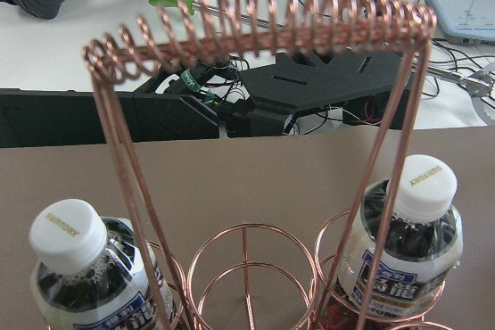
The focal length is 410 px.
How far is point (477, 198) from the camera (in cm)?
45.5
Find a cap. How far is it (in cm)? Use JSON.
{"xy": [67, 235], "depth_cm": 18.1}
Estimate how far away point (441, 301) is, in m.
0.37
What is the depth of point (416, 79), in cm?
12.2
